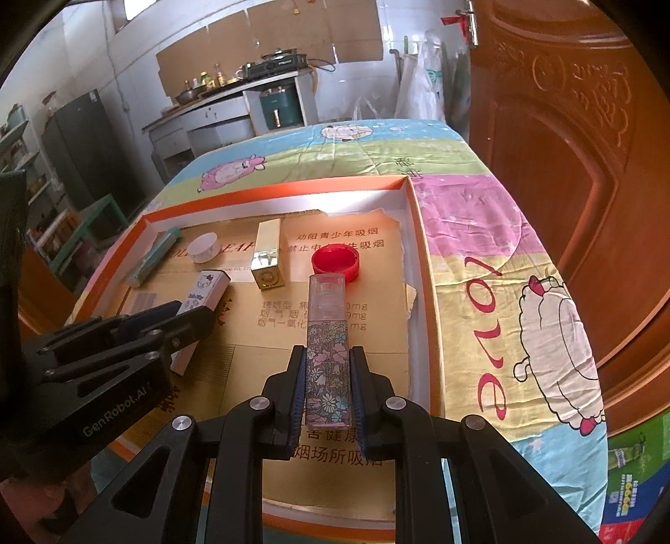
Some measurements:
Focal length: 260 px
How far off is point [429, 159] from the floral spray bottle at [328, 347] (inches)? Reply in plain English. A straight line from the floral spray bottle at [328, 347] to point [429, 159] would be 11 inches long.
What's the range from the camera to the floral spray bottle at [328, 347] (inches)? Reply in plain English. The estimated depth of the floral spray bottle at [328, 347] from the camera is 5 inches.
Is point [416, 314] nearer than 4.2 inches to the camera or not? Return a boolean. False
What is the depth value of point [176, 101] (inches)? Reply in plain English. From the look of it, point [176, 101] is 58 inches from the camera.
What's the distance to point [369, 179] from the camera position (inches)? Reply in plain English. The distance from the camera to point [369, 179] comes out to 8 inches.
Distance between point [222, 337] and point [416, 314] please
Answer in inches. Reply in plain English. distance from point [222, 337] to point [416, 314] is roughly 5 inches
